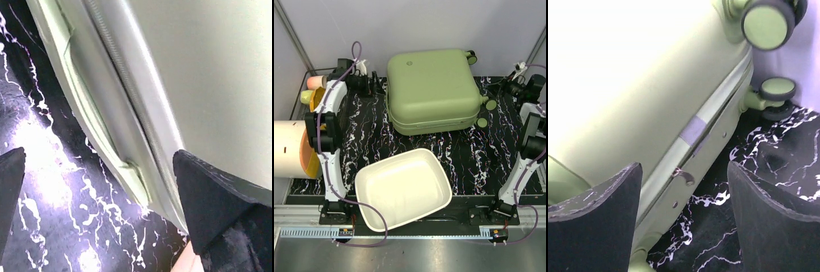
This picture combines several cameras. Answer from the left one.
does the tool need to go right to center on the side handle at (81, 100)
no

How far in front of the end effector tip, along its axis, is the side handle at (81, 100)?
~6.4 cm

